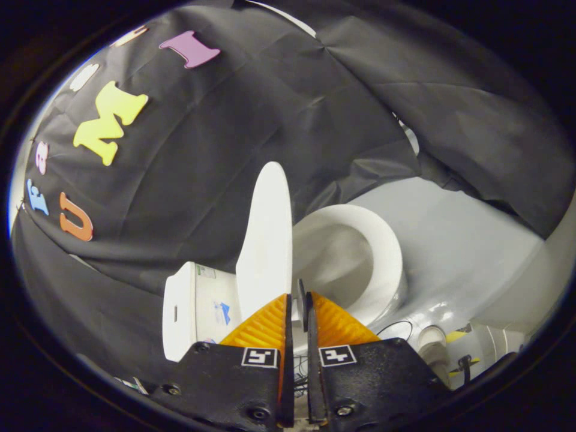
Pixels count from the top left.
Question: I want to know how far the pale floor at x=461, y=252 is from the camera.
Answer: ~0.432 meters.

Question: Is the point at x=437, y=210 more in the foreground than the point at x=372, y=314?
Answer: No.

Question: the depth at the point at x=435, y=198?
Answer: ~0.611 meters.

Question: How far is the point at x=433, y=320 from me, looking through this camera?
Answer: ~0.374 meters.

